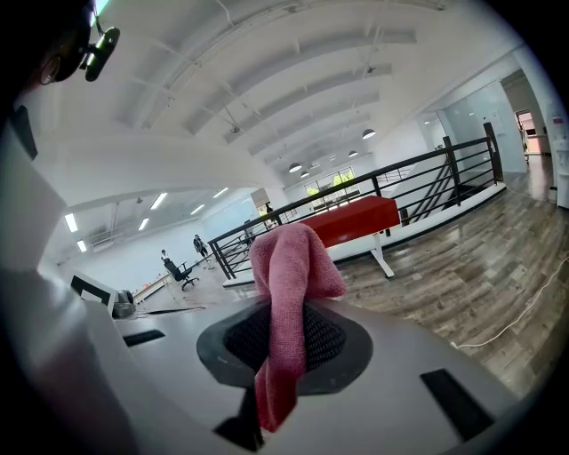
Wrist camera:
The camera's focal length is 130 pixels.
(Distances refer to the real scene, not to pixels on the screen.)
### How far is the spot at <408, 254> away from the spot at <356, 262>? Tell me briefly.
Roughly 65.6 cm in a straight line.

### the spot at <405, 272> further than 49 cm from cam
Yes.

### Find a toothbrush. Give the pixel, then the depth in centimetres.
I don't see a toothbrush.

